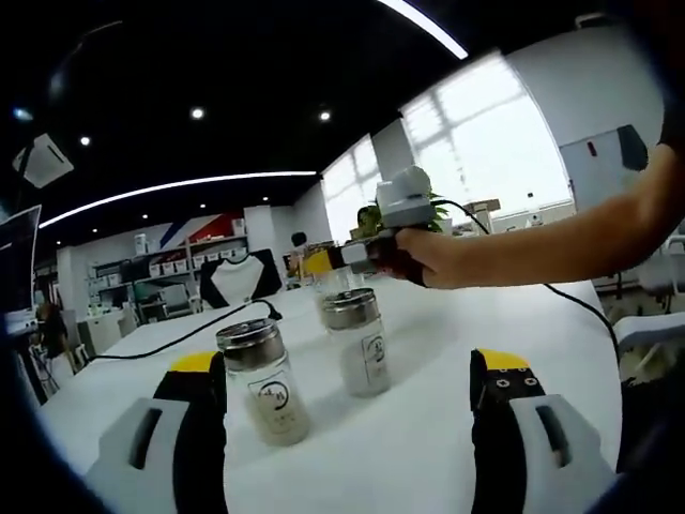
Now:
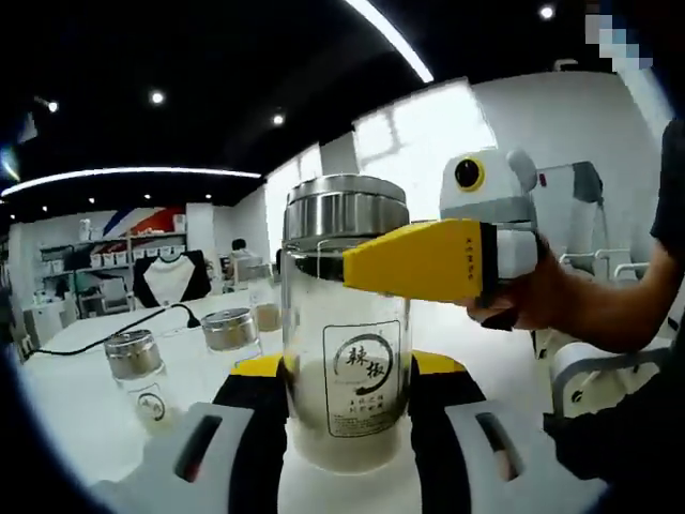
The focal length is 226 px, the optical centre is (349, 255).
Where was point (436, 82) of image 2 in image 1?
[471, 57]
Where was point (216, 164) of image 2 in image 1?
[269, 167]
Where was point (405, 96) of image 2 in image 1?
[445, 75]
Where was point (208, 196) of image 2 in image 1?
[265, 198]
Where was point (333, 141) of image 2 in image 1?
[383, 130]
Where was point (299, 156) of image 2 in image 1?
[351, 150]
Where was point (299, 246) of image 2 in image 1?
moved
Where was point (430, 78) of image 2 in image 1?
[465, 54]
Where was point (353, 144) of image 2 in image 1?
[403, 130]
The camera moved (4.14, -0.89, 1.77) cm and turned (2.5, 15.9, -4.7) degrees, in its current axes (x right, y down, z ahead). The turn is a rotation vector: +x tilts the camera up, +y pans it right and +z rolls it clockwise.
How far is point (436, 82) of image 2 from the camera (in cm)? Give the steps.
In image 1: (471, 57)
Lens distortion: too large to triangulate
Depth ≈ 196.3 cm
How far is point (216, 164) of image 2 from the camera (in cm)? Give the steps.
In image 1: (269, 167)
Lens distortion: too large to triangulate
Depth ≈ 351.9 cm
